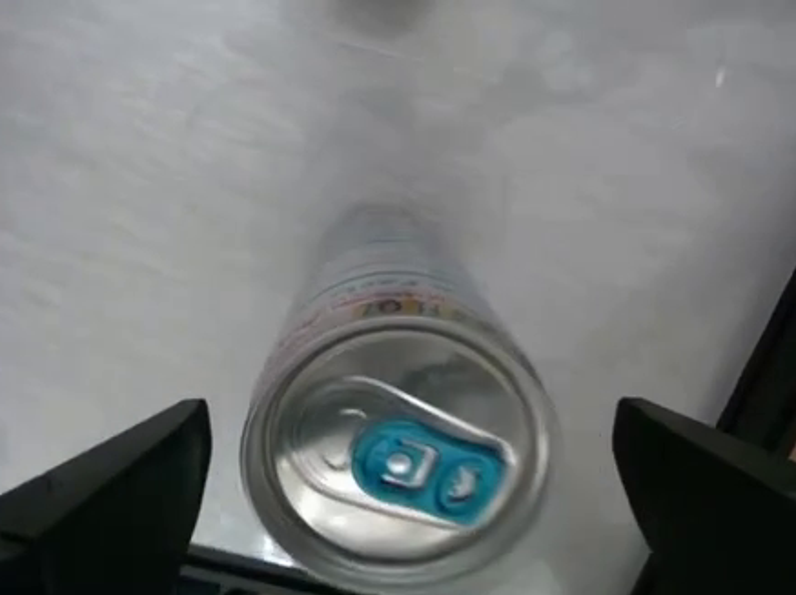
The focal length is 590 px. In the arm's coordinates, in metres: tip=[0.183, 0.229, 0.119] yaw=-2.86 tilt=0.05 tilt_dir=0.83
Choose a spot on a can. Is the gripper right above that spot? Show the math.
Can: pixel (399, 424)
Spot straight below the gripper: (421, 427)
Gap right in the picture ≈ -0.005 m
Gap up in the picture ≈ 0.009 m
Picture right, in the arm's axes = (cos(yaw), sin(yaw)) = (cos(-2.86), sin(-2.86)) = (-0.961, -0.278)
Picture up, in the arm's axes = (-sin(yaw), cos(yaw)) = (0.278, -0.961)
Move = gap right * picture right + gap up * picture up = -0.005 * (-0.961, -0.278) + 0.009 * (0.278, -0.961) = (0.007, -0.007) m
New position = tip + move = (0.183, 0.229) + (0.007, -0.007) = (0.190, 0.222) m
Length of the move = sqrt(0.007^2 + (-0.007)^2) = 0.010 m
Lined up (within 0.02 m)? 0.010 < 0.02, so yes
